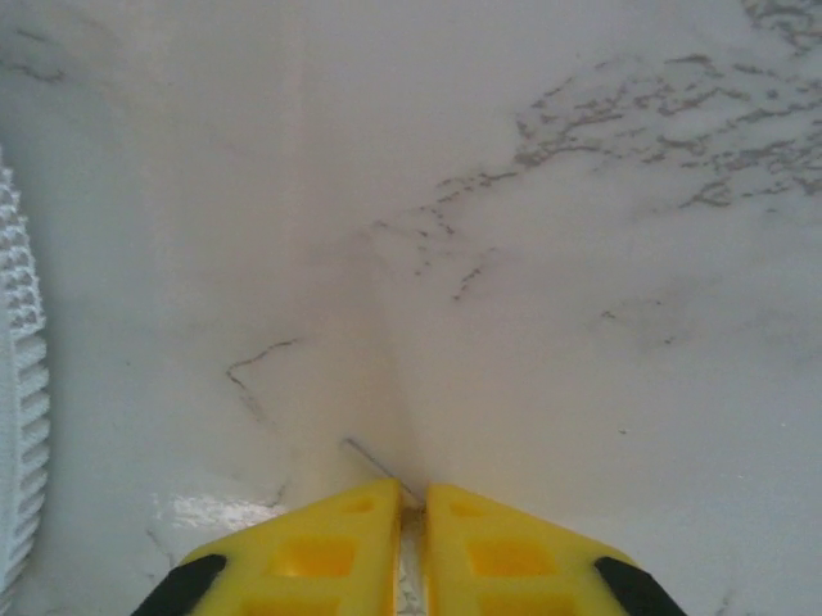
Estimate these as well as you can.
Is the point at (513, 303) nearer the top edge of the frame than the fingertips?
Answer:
yes
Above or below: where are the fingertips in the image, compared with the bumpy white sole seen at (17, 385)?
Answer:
below
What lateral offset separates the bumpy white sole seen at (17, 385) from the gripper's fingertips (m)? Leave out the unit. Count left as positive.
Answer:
0.068
